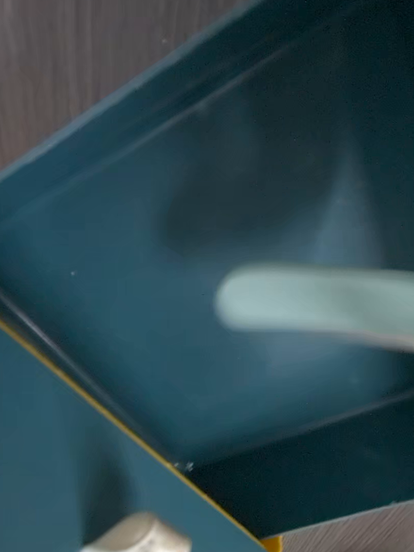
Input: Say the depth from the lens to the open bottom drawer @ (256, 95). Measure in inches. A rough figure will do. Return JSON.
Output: {"estimate_in": 5}
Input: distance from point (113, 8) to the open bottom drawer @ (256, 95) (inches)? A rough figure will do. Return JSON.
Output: {"estimate_in": 2}
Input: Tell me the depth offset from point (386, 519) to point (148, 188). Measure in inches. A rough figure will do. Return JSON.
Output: {"estimate_in": -4}
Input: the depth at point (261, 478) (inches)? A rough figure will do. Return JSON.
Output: {"estimate_in": 7}
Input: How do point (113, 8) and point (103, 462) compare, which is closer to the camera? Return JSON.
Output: {"estimate": "point (103, 462)"}
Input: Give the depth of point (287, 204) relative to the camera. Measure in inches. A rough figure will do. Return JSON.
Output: {"estimate_in": 6}
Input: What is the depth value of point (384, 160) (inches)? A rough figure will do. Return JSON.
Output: {"estimate_in": 5}
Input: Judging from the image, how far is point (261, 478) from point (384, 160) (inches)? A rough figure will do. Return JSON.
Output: {"estimate_in": 7}
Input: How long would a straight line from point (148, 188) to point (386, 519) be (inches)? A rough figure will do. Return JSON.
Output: {"estimate_in": 12}
